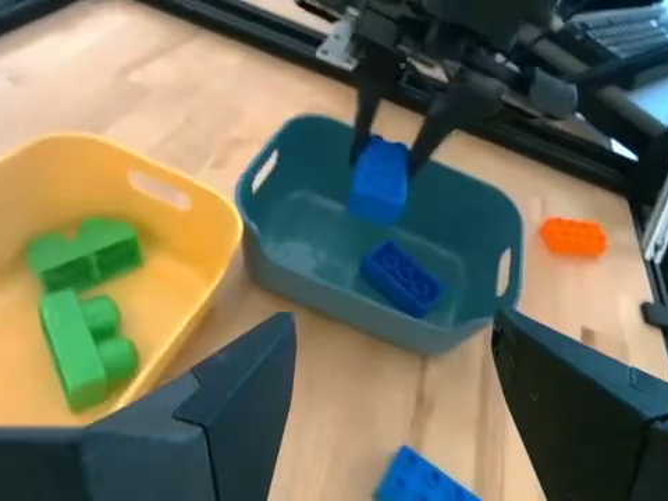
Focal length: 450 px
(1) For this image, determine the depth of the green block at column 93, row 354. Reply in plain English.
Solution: 9.9 inches or so.
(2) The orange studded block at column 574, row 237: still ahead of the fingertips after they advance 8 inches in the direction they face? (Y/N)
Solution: Y
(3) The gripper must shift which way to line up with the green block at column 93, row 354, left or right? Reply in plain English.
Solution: From what I can see, left.
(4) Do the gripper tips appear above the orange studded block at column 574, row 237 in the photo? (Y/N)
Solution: N.
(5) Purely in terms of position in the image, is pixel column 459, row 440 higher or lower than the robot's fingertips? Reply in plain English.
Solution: Pixel column 459, row 440 is lower in the image.
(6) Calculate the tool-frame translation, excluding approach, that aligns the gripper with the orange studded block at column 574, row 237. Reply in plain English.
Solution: Shift 8.7 inches right and 3.5 inches down.
